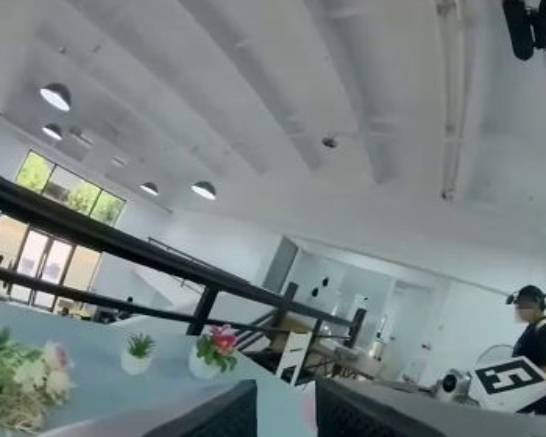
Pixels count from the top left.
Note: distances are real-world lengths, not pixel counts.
direct distance the spot at pixel (226, 256)–the spot at pixel (457, 231) - 15.9ft
more remote of the spot at pixel (428, 119) and the spot at pixel (457, 231) - The spot at pixel (457, 231)
the spot at pixel (439, 100) camera distance - 7.7ft
spatial distance the spot at pixel (439, 100) to the spot at pixel (445, 164) - 2.9ft
estimated depth of the spot at pixel (443, 272) - 10.0ft
the spot at pixel (495, 191) depth estimate - 9.0ft
measured distance the spot at pixel (428, 119) to the spot at pixel (495, 191) - 5.0ft
the spot at pixel (445, 164) camera range - 9.1ft
